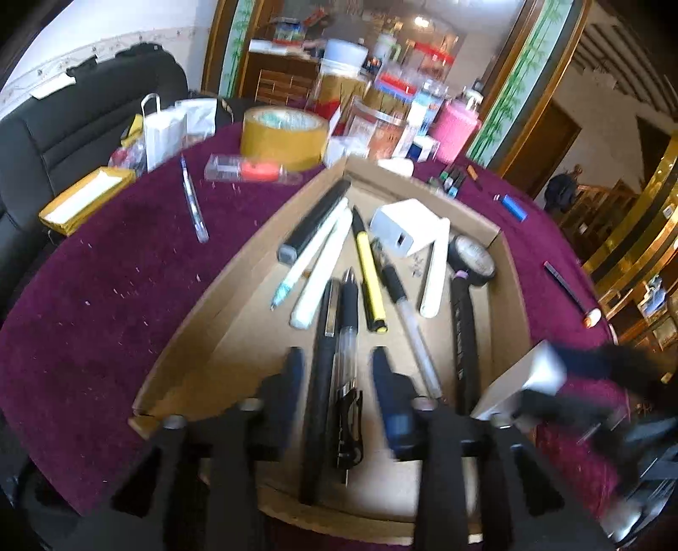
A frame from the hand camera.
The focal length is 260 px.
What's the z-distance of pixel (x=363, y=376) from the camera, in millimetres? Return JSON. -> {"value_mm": 167}
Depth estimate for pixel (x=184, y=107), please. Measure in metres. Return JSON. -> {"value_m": 0.620}
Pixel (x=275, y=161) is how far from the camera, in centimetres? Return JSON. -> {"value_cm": 27.2}
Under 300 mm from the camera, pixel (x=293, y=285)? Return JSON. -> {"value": true}
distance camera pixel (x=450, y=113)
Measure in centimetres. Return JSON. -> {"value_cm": 40.4}
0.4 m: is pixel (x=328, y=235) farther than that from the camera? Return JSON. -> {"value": false}
